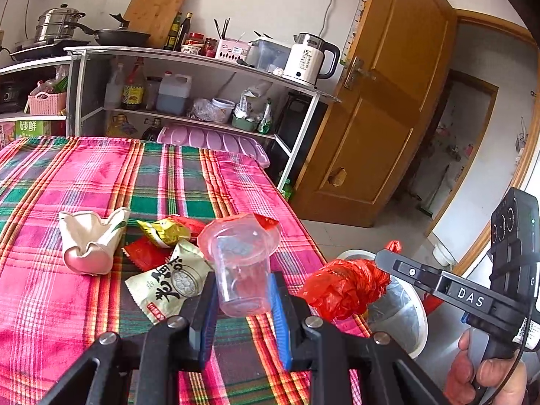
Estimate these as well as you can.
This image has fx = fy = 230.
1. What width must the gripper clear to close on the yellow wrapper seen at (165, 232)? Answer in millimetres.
28 millimeters
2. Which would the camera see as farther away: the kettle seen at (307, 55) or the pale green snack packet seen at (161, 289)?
the kettle
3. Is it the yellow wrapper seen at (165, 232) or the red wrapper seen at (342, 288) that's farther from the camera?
the yellow wrapper
